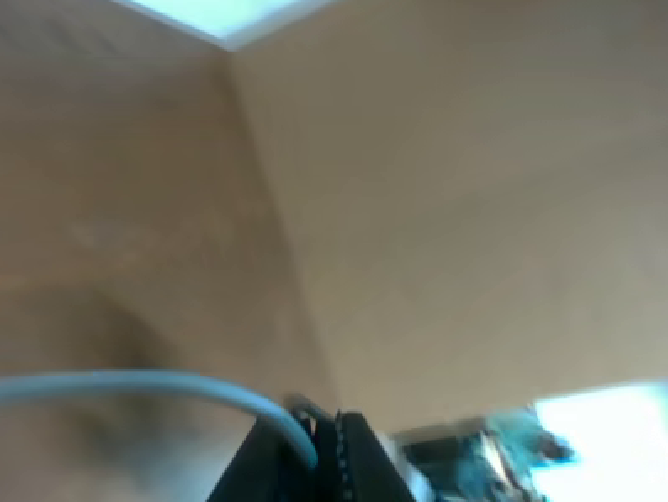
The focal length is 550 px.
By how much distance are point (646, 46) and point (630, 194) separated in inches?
8.82

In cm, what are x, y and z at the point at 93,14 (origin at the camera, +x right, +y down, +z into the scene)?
(-29.8, -29.2, 65.9)

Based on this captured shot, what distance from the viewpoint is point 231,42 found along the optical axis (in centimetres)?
100.8

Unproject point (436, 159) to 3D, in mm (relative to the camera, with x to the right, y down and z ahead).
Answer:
(175, -157, 947)

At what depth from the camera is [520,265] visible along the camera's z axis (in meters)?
0.939

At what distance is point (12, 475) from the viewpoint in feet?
1.322

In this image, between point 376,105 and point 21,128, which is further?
point 376,105

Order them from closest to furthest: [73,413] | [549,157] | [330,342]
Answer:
[73,413] → [549,157] → [330,342]

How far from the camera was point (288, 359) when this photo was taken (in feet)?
3.026

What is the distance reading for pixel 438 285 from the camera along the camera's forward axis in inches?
38.69

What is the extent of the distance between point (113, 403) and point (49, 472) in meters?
0.096

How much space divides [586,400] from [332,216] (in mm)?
541

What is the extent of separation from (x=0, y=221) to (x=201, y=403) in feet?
1.038

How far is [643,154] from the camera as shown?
864mm

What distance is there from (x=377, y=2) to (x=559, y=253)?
0.521 metres

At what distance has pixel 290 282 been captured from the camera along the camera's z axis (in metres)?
1.023

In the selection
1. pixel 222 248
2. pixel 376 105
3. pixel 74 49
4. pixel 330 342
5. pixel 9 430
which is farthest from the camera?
pixel 330 342

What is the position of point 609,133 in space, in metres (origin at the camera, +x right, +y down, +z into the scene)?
(0.432, -0.184, 0.872)

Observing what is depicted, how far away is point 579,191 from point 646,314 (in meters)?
0.226

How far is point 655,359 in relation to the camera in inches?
35.61

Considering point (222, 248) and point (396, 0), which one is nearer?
point (222, 248)

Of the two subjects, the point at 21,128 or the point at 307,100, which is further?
the point at 307,100

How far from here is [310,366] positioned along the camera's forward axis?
1.001 meters
